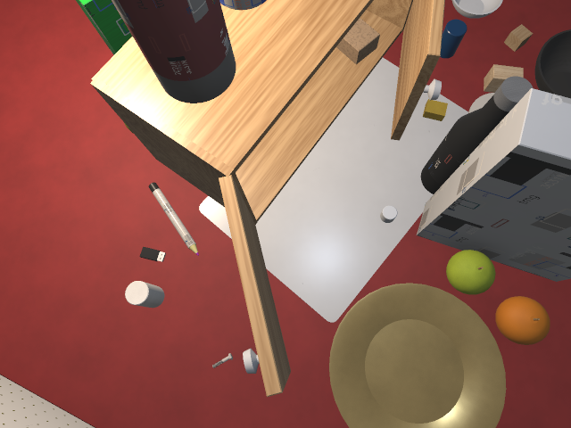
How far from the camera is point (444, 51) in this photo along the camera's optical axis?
0.654 metres

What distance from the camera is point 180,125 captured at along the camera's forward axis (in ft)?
1.392

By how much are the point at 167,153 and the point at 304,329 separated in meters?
0.306

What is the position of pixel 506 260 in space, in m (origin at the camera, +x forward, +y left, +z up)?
(0.545, -0.307, -0.065)

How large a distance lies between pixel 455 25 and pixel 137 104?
0.504 meters

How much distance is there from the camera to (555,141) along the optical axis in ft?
0.982

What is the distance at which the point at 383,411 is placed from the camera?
0.513m

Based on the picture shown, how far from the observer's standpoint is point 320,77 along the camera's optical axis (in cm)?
65.8

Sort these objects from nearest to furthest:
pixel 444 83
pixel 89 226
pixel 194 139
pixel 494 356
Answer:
pixel 194 139, pixel 494 356, pixel 89 226, pixel 444 83

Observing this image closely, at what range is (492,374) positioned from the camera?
51.2cm

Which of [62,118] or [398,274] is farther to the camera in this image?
[62,118]

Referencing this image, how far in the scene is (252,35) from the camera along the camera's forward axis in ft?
1.488

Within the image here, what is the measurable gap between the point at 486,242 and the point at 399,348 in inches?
7.16

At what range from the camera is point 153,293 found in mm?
533

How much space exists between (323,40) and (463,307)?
392 mm

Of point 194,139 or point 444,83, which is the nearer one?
point 194,139

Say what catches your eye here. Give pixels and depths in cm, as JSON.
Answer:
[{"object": "cylinder", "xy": [144, 294], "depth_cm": 51.7}, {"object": "block", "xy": [434, 110], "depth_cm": 62.2}, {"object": "marker", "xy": [173, 218], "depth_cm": 59.7}, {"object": "bottle", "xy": [471, 133], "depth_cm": 44.8}]

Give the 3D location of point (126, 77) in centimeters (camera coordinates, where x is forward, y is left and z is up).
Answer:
(44.6, 18.1, 15.6)
